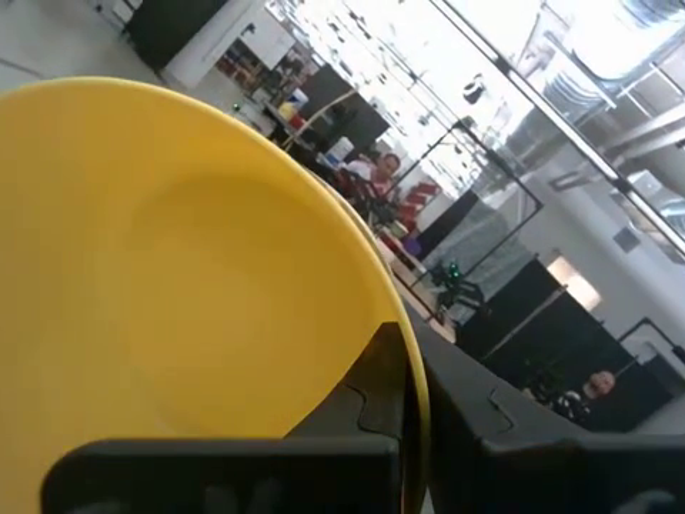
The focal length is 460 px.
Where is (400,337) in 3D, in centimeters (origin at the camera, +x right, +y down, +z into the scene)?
(1.2, 1.7, 9.5)

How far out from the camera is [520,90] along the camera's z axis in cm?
385.1

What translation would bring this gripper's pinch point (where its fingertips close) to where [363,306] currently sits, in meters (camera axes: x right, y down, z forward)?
(-0.009, -0.006, 0.012)

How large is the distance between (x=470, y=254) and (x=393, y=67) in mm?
1774

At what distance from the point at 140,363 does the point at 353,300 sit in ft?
0.225

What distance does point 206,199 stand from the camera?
128 mm

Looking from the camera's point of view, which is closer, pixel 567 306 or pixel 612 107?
pixel 612 107

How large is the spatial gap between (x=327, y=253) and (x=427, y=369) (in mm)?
50

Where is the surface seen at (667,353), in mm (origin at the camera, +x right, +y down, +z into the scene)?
(2739, 812, 3747)

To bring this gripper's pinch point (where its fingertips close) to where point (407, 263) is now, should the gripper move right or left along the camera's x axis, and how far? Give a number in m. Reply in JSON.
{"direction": "right", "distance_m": 0.424}

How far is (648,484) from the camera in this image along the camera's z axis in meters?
0.035

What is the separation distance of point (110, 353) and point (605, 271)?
4.600 metres

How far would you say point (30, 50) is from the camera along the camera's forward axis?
3.394 m

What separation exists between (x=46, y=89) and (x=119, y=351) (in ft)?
0.245

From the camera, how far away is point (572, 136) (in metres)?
3.790

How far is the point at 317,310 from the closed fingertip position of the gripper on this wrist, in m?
0.031

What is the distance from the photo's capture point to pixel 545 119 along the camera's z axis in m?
3.925

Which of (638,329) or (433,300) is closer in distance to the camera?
(433,300)

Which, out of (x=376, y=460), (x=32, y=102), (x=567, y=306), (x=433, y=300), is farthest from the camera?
(x=567, y=306)

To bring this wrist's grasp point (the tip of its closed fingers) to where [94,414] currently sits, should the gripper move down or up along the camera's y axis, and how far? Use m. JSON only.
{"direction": "down", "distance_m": 0.026}

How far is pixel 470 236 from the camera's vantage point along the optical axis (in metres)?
3.912

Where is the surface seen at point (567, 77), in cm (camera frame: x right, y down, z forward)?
(182.8, -145.4, 366.5)

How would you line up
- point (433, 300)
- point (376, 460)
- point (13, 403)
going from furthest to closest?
point (433, 300), point (13, 403), point (376, 460)

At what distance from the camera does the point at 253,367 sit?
0.451ft

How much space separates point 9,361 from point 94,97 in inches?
3.08

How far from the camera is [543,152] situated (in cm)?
397.8
